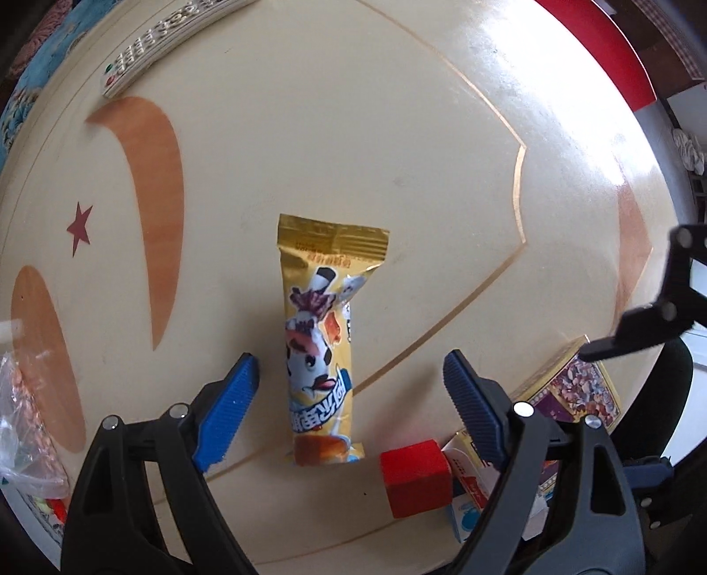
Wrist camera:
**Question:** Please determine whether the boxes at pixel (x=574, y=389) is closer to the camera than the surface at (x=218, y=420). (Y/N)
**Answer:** N.

